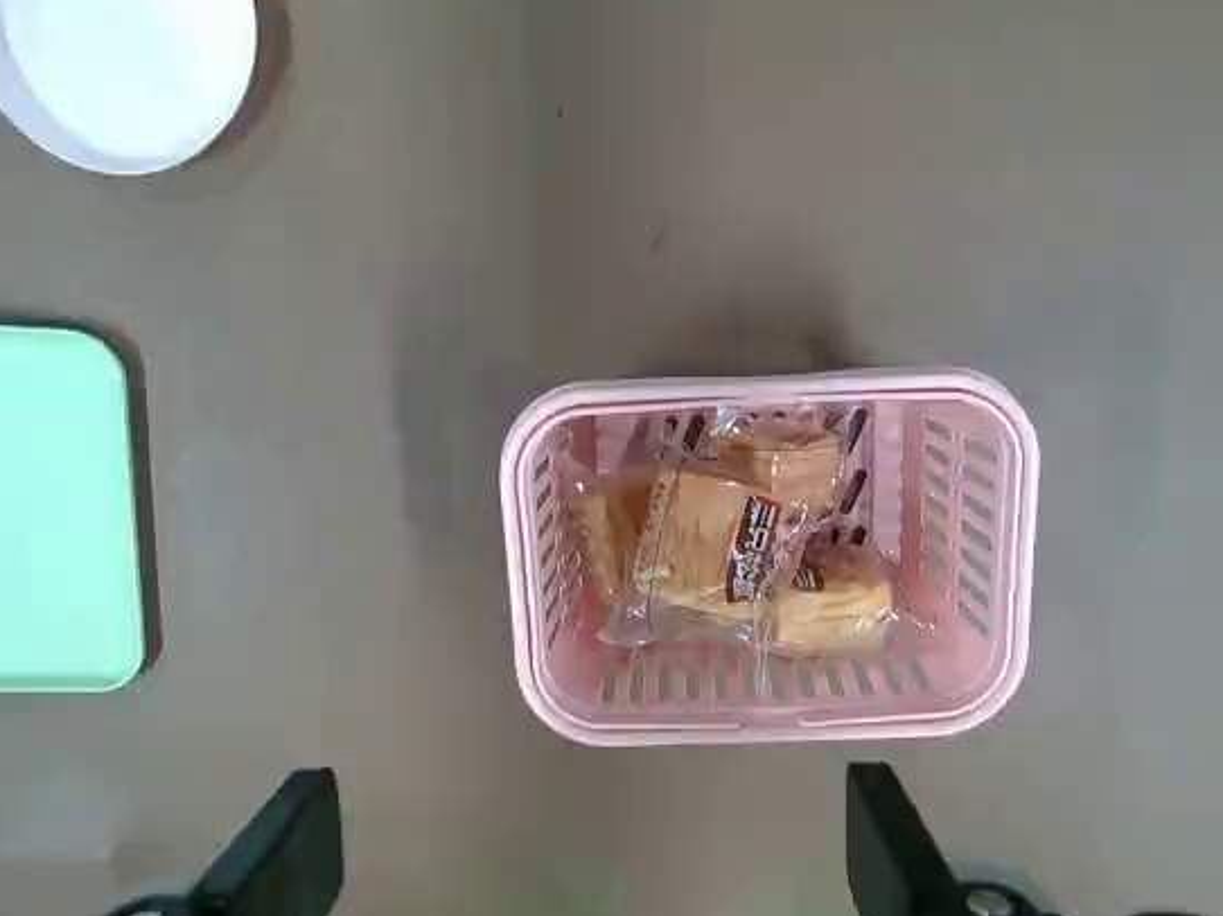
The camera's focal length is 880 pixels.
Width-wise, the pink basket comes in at 267 mm.
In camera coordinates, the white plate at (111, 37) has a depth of 550 mm.
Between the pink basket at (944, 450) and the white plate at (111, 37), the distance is 583 mm.
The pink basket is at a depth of 526 mm.
